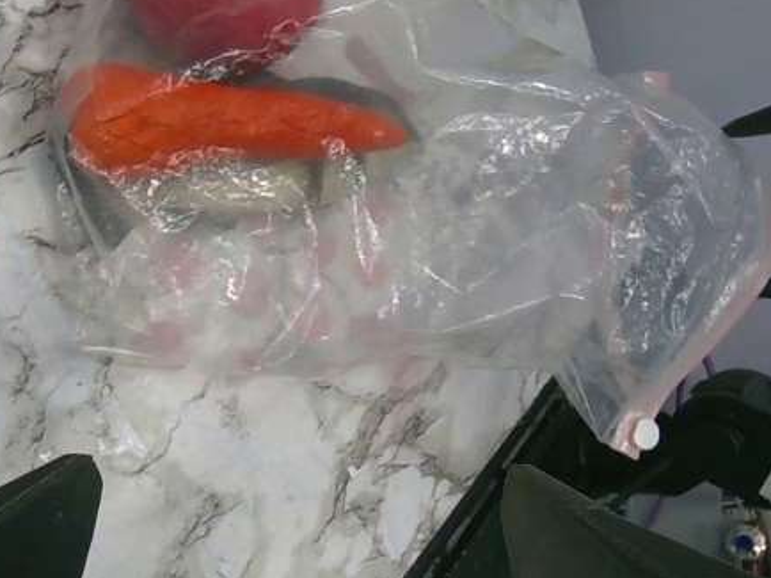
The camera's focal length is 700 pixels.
Q1. Suppose the image is a map with north at the top. Is the round red plastic tomato seen at (233,13) north of the orange plastic carrot?
(A) no (B) yes
A1. (B)

Q2. Which side of centre would the orange plastic carrot appear on in a copy of this photo wrongly mirrored left-to-right once, right or left?
(A) left (B) right
A2. (B)

Q3. Which side of the image centre is crowded by the orange plastic carrot, left or right?
(A) left (B) right
A3. (A)

Q4. Suppose a haze effect is added that grows stronger toward the bottom of the picture; which of the orange plastic carrot or the round red plastic tomato seen at (233,13) looks hazier?
(A) the orange plastic carrot (B) the round red plastic tomato
A4. (A)

